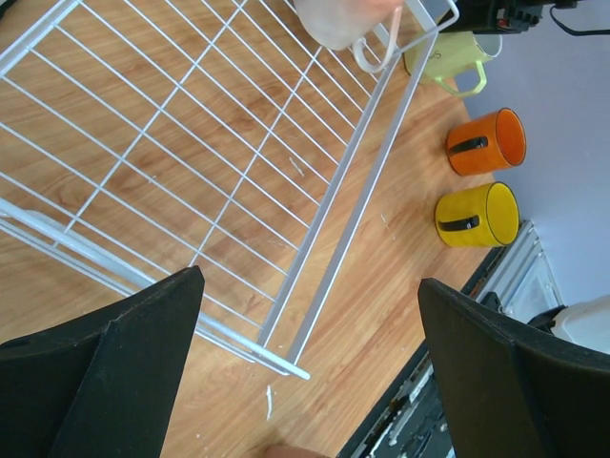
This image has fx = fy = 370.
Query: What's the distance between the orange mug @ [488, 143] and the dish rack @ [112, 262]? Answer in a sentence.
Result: I'd say 20.0 inches.
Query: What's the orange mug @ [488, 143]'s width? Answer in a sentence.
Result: It's about 3.1 inches across.
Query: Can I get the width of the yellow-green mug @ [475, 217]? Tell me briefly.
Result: Maybe 3.2 inches.
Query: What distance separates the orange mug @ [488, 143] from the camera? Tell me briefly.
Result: Estimated at 20.6 inches.
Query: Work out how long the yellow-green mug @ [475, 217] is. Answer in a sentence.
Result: I'd say 4.6 inches.
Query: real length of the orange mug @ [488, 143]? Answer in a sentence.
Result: I'd say 4.6 inches.
